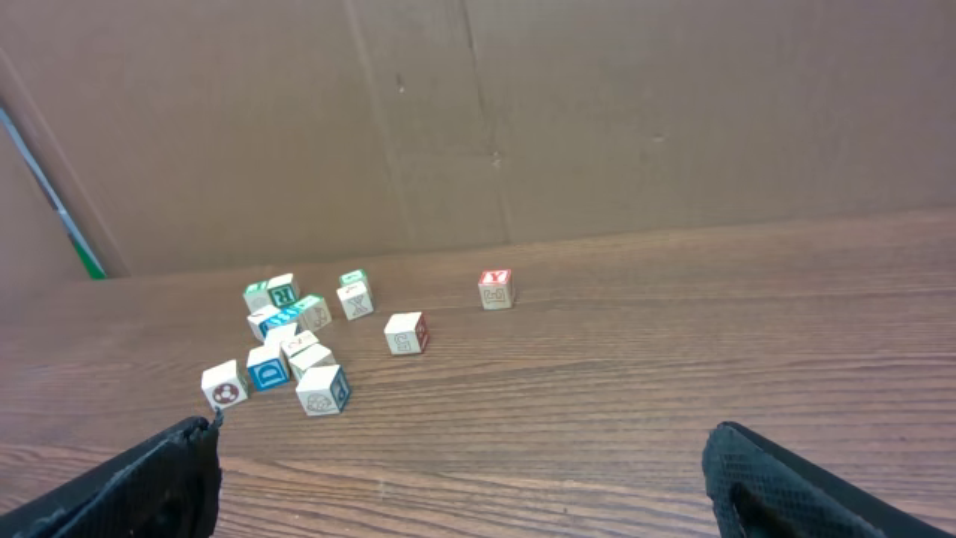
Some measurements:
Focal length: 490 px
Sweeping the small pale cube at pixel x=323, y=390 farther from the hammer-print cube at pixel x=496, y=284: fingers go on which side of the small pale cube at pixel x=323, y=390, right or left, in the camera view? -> Right
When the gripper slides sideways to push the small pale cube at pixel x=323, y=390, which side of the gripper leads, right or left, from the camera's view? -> Left
